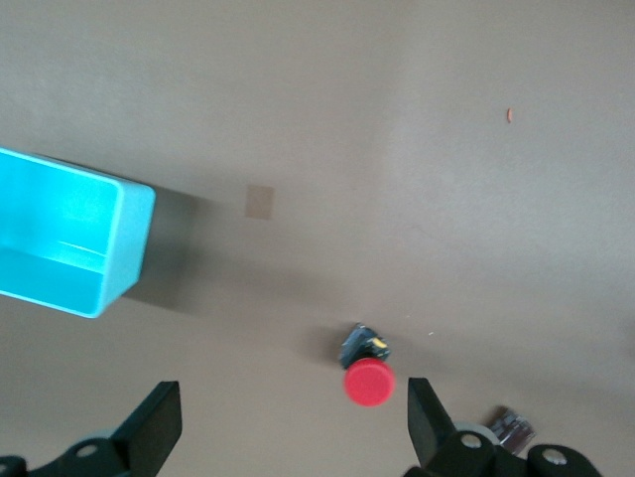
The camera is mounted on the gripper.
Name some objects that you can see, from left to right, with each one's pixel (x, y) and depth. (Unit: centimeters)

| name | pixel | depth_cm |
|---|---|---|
| blue plastic bin | [72, 238] | 35.8 |
| brown square patch | [260, 199] | 34.9 |
| bottle with red cap | [368, 381] | 29.3 |

